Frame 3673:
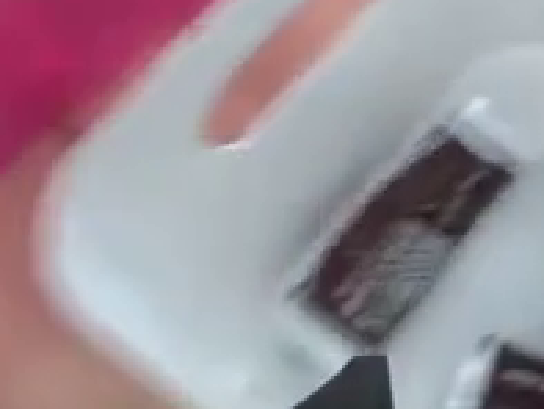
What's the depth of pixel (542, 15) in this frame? 0.228 m
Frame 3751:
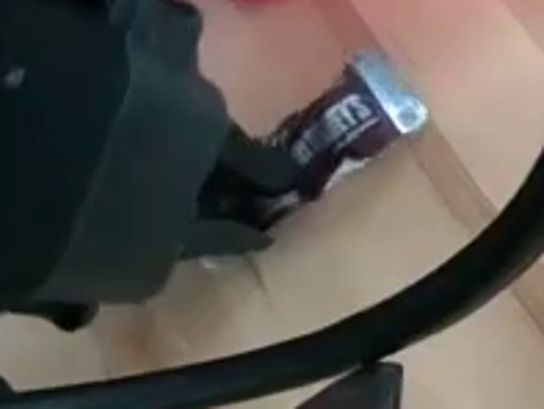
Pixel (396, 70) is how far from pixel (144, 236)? 0.150 m
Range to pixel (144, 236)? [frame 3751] 0.185 m
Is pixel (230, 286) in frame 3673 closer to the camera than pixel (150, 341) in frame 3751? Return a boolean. True
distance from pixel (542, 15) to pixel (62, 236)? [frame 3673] 0.134 m
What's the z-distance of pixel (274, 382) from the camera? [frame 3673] 0.219 m
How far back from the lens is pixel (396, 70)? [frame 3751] 0.309 m
